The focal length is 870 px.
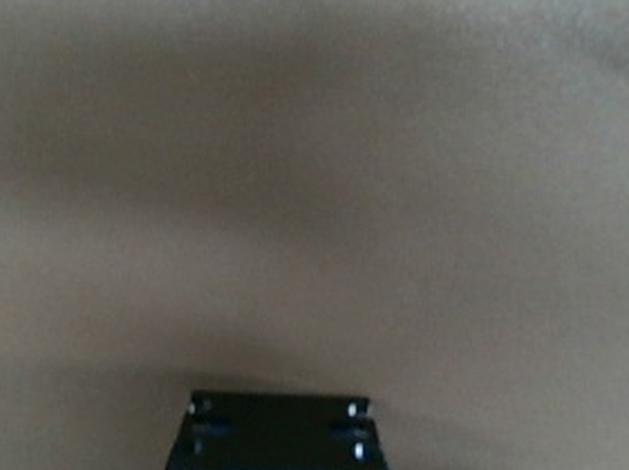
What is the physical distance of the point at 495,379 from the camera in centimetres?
15.3

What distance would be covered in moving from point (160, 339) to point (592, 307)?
0.245 ft

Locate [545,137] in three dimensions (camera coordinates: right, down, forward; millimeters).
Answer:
(37, -15, 142)

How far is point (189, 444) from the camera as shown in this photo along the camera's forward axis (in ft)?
0.45

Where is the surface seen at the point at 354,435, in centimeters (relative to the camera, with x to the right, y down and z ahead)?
(0.7, 3.3, 14.2)

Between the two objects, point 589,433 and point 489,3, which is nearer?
point 489,3

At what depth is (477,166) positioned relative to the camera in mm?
143

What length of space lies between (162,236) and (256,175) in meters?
0.02

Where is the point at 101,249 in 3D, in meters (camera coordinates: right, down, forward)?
(-0.036, 0.003, 0.145)

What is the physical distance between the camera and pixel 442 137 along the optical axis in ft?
0.47

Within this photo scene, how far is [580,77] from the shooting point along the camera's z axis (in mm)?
140

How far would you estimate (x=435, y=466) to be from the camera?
15.8 cm

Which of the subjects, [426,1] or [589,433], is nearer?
[426,1]

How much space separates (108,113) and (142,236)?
0.82 inches

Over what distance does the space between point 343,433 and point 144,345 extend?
0.04 meters

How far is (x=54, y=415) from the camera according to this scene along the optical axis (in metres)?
0.15

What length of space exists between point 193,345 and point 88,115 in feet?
0.14

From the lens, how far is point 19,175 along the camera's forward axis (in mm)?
141

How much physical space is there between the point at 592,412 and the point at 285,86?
79mm

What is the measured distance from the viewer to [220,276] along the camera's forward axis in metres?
0.15
